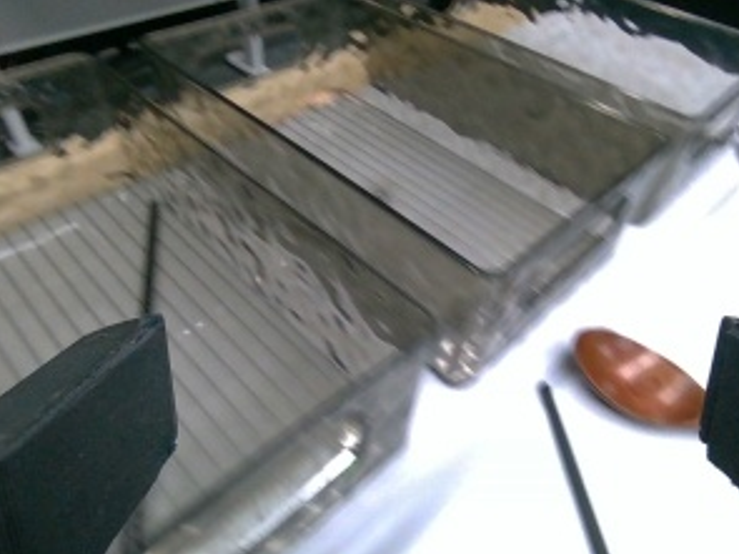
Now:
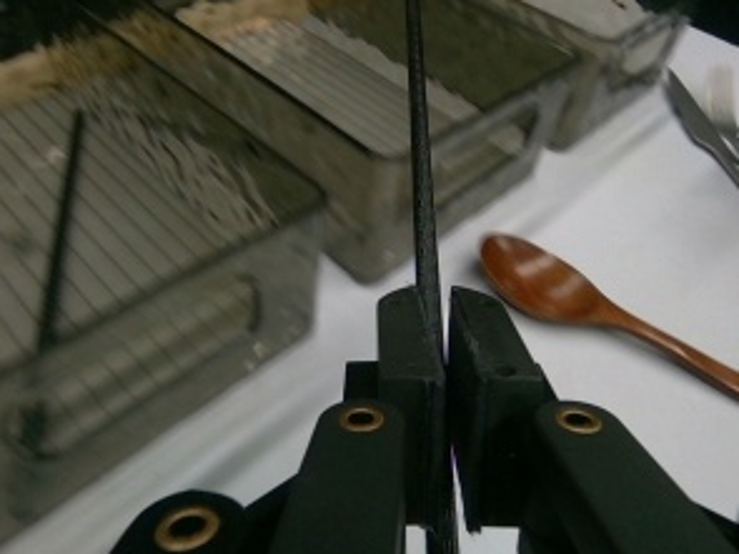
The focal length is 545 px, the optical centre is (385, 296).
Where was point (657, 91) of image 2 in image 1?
[730, 152]
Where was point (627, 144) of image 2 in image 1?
[706, 212]
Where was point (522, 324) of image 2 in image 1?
[620, 427]
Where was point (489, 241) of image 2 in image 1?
[585, 339]
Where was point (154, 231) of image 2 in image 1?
[235, 331]
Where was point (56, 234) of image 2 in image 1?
hidden
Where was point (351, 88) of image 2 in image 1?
[417, 163]
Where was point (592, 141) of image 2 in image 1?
[669, 211]
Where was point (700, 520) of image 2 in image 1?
on the gripper
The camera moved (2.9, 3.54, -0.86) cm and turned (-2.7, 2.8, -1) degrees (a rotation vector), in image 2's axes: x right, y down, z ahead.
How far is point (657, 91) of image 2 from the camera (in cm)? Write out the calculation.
Same point in image 1: (730, 152)
Lens distortion: small
With the camera's turn undone = (730, 152) rotated by (2.7, -2.8, 1) degrees = (701, 135)
Disparity in x = 701 - 657 = 44 px
Pixels from centre = 701 - 385 = 316 px
Depth = (focal length * move right - pixels from centre * move ahead) / disparity = (545 * 2.9 - 316 * (-0.86)) / 44 = (1580.5 - (-271.76)) / 44 = 1852.26 / 44 = 42.1 cm
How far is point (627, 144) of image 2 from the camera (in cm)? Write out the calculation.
Same point in image 1: (706, 212)
Lens distortion: small
With the camera's turn undone = (706, 212) rotated by (2.7, -2.8, 1) degrees = (675, 193)
Disparity in y = 193 - 144 = 49 px
Pixels from centre = 193 - 296 = -103 px
Depth = (focal length * move down - pixels from centre * move ahead) / disparity = (545 * 3.54 - (-103) * (-0.86)) / 49 = (1929.3 - 88.58) / 49 = 1840.72 / 49 = 37.6 cm
